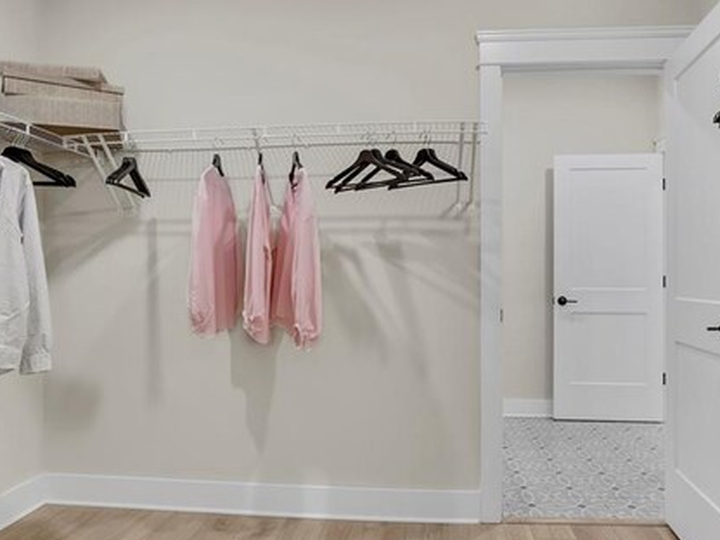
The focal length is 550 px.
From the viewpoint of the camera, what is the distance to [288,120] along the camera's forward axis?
2652 mm

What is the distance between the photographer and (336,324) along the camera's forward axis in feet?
8.49

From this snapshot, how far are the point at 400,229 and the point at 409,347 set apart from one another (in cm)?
55

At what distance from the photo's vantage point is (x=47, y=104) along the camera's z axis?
2419 millimetres

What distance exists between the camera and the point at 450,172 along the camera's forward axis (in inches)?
89.0

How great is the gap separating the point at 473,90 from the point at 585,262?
7.12 feet

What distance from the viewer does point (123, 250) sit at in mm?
2734

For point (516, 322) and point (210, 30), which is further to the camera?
point (516, 322)

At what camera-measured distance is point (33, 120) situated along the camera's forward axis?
2.40 meters

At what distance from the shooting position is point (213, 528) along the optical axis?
2.43 meters

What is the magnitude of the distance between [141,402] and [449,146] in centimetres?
193

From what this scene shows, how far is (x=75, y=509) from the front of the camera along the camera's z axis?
2667mm

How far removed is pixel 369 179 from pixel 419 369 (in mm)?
912

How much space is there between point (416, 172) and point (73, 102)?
1533 mm

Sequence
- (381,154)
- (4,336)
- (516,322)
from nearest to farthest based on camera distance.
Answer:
(4,336) → (381,154) → (516,322)

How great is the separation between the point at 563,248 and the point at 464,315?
6.66 feet

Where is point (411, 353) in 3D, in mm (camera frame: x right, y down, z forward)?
(241, 393, 2541)

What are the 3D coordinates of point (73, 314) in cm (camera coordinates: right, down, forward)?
(-141, 22, 277)

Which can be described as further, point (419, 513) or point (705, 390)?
point (419, 513)

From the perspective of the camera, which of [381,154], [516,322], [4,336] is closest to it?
[4,336]

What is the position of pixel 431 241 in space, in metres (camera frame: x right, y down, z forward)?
(0.34, -0.13, 2.54)

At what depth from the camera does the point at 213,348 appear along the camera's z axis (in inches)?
105

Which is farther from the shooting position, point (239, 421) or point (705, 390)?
point (239, 421)
